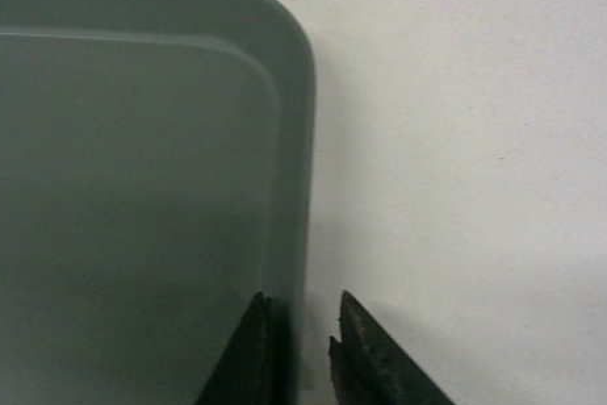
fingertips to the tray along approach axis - 4.3 centimetres
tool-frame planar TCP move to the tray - 5.6 centimetres to the left, then 1.2 centimetres up
